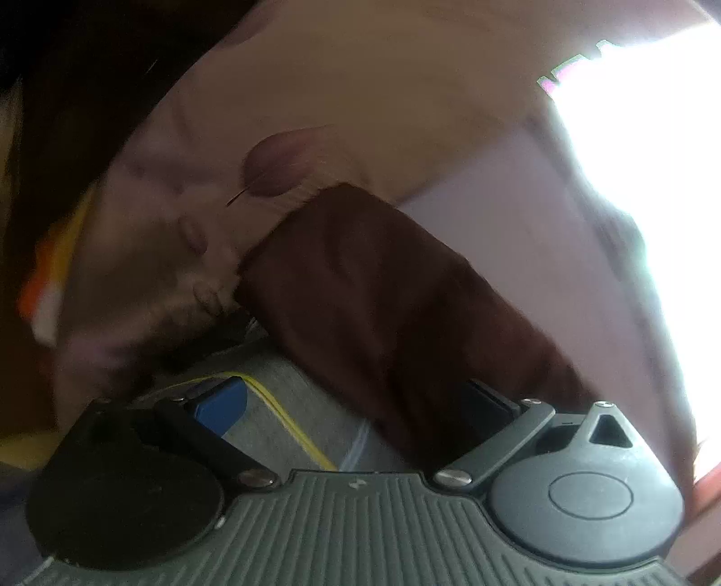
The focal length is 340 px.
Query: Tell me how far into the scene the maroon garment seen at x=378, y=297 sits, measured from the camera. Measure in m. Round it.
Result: Approx. 0.24 metres
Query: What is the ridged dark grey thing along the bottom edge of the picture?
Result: It is part of the gripper that the camera is looking out over.
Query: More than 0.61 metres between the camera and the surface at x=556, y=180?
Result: Nope
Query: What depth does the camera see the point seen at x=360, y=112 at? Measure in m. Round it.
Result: Approx. 0.24 metres
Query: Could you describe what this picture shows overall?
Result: A dim, slightly blurry view shows several pieces of fabric lying together, including a dark maroon one and a beige one with a leaf-like print. The dark gripper reaches in from the bottom, and a very bright patch of light fills the upper right.
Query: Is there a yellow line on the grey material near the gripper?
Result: Yes, a curved yellow one.
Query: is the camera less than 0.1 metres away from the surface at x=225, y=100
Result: Nope
